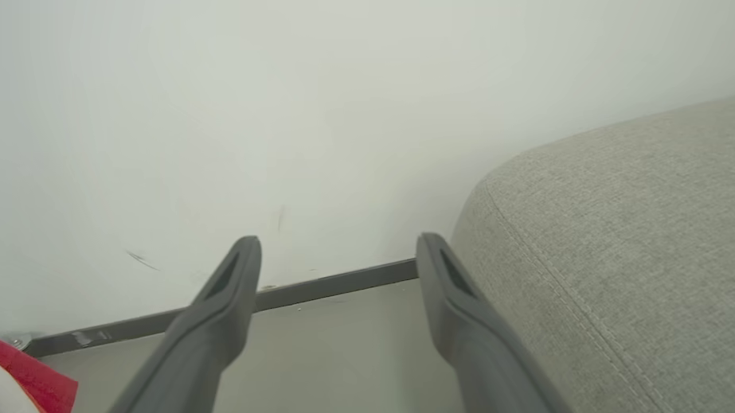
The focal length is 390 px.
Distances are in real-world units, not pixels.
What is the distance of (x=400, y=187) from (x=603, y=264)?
17.97 inches

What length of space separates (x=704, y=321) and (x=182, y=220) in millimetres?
665

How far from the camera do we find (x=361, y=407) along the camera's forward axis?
564 mm

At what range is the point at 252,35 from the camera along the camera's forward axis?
54.1 centimetres

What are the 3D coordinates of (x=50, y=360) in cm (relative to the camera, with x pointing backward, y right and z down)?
(-72.2, -67.4, 32.3)

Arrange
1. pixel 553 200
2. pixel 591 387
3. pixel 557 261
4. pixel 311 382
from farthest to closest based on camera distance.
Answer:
pixel 311 382 → pixel 553 200 → pixel 557 261 → pixel 591 387

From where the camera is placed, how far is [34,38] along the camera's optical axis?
19.71 inches

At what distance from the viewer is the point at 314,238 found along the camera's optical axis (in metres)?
0.710

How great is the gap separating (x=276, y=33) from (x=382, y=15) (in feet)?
0.458

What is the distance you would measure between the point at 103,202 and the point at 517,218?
631 millimetres

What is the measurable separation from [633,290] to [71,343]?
96.8cm

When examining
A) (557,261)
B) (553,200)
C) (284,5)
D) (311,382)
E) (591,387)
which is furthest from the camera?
(311,382)

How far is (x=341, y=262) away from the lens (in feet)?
2.447

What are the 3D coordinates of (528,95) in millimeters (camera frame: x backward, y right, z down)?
(-633, 233, -160)

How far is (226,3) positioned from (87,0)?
0.178 metres

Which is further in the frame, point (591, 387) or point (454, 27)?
point (454, 27)

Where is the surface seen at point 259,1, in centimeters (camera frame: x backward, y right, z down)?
(-52.4, -13.7, -25.9)

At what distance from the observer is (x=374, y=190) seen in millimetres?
678

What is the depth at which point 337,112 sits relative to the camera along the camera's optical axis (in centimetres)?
60.6

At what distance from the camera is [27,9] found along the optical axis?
485mm

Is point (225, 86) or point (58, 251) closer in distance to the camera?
point (225, 86)

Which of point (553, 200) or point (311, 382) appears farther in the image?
point (311, 382)

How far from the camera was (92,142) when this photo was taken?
0.572 meters
